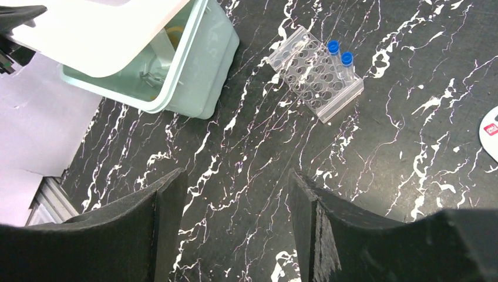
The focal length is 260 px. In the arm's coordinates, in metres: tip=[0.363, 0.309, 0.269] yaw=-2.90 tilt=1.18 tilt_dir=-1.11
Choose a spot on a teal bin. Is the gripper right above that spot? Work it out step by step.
Teal bin: pixel (178, 89)
Where the gripper would land: (321, 194)
Offset right in the picture ~ -0.158 m
Offset up in the picture ~ 0.141 m
Picture right, in the arm's axes = (cos(yaw), sin(yaw)) = (cos(-2.90), sin(-2.90)) = (-0.971, -0.239)
Picture up, in the arm's axes = (-sin(yaw), cos(yaw)) = (0.239, -0.971)
Move = offset right * picture right + offset up * picture up = -0.158 * (-0.971, -0.239) + 0.141 * (0.239, -0.971) = (0.187, -0.099) m
New position = tip + move = (0.363, 0.309) + (0.187, -0.099) = (0.550, 0.210) m
Distance to move = sqrt(0.187**2 + (-0.099)**2) = 0.212 m
Lined up (within 0.02 m)? 0.212 >= 0.02, so no
